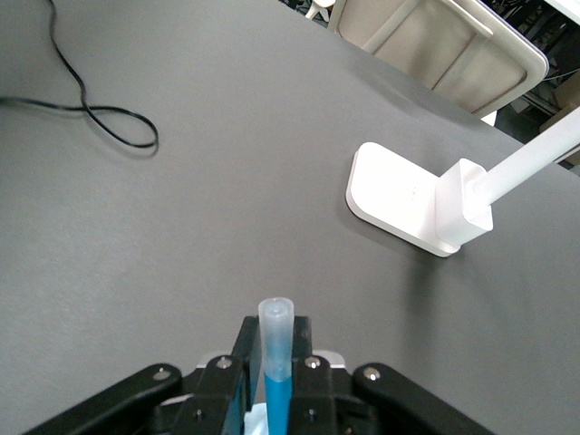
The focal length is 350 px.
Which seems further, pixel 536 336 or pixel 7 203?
pixel 536 336

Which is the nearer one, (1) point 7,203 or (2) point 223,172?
(1) point 7,203

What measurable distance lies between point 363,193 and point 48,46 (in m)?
0.383

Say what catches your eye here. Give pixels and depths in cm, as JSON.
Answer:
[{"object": "blue marker", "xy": [276, 358], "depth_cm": 14.6}]

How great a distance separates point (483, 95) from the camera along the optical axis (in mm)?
741

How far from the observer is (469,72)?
2.290ft

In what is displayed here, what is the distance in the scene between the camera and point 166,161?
36.1cm

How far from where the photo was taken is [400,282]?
40.8 centimetres

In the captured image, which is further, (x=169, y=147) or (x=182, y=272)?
(x=169, y=147)

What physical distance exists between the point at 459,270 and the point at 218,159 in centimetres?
33.5

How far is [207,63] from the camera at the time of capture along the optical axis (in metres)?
0.449

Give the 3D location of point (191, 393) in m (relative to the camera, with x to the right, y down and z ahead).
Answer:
(-0.030, 0.052, 0.103)

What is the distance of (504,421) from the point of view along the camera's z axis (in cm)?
37.5

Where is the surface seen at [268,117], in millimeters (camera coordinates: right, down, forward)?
(-30, -130, 448)

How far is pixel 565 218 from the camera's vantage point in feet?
2.028

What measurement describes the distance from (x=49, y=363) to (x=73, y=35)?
0.346 meters

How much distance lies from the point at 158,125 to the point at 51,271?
0.181 metres

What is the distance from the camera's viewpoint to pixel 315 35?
0.575 meters
